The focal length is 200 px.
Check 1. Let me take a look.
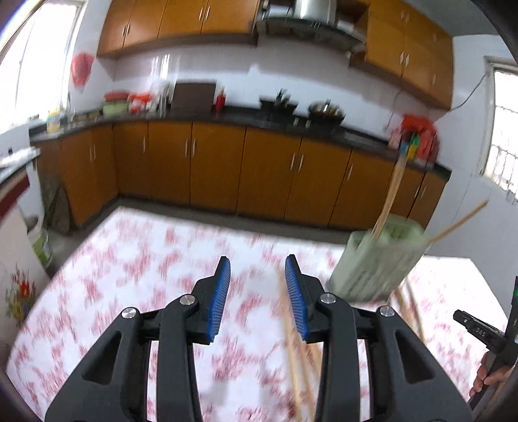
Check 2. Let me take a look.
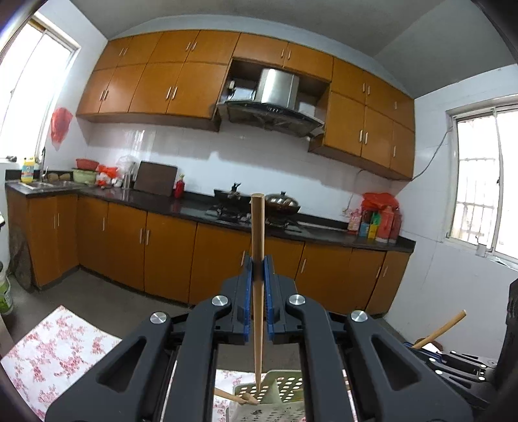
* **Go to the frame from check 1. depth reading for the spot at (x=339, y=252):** 0.41 m
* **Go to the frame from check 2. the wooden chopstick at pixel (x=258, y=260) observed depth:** 0.12 m
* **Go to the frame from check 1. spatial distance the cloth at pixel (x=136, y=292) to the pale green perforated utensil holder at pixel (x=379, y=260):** 0.36 m
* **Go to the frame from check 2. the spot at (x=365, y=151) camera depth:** 1.57 m
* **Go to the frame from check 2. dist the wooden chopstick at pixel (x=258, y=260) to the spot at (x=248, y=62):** 1.85 m
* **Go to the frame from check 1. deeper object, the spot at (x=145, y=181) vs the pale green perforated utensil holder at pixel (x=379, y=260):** the spot at (x=145, y=181)
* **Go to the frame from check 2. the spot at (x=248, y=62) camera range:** 1.40 m
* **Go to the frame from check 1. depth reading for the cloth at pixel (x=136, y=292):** 0.25 m
